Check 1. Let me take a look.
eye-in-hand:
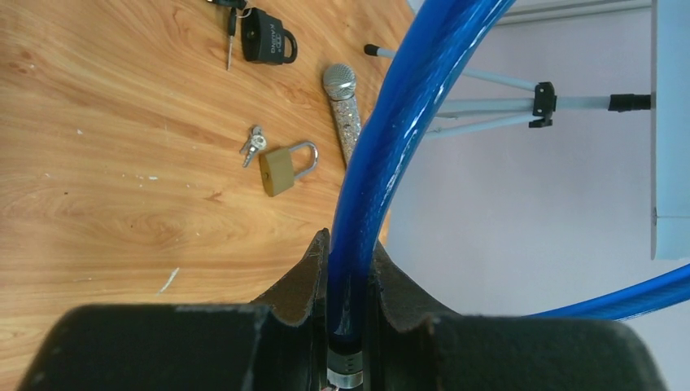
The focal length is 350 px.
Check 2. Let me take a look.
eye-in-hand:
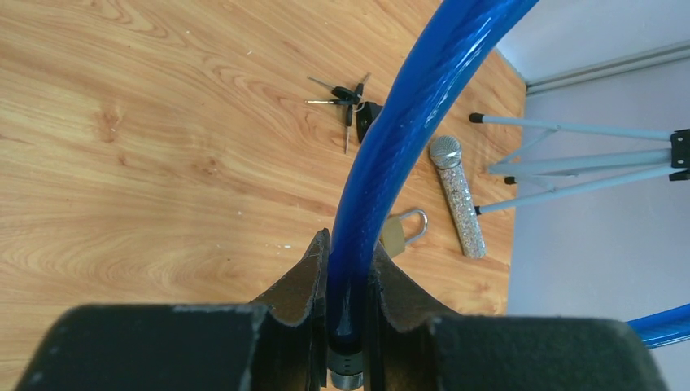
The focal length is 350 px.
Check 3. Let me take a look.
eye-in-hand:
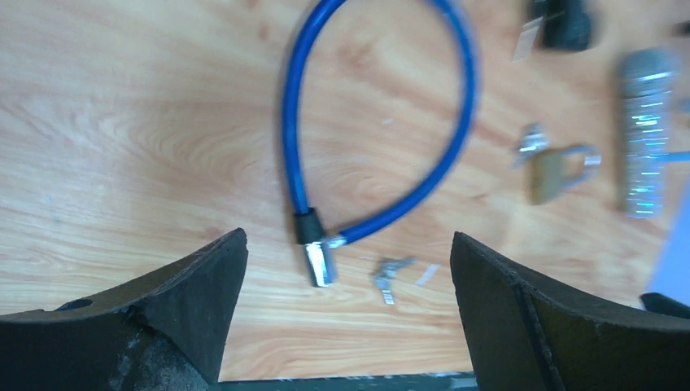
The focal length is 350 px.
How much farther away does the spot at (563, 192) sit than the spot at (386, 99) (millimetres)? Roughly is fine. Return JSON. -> {"result_mm": 123}
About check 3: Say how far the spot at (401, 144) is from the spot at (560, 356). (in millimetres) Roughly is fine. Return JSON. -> {"result_mm": 247}
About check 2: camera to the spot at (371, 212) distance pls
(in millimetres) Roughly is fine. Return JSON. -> {"result_mm": 87}
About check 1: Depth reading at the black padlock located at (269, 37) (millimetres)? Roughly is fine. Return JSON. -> {"result_mm": 403}
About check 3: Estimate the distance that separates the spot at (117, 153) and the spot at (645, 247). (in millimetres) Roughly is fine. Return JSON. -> {"result_mm": 759}
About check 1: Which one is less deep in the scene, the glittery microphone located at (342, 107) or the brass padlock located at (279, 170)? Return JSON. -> {"result": "brass padlock"}
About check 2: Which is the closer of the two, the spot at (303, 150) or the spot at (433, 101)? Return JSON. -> {"result": "spot at (433, 101)"}
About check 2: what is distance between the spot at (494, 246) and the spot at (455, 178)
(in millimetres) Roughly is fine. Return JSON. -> {"result_mm": 246}
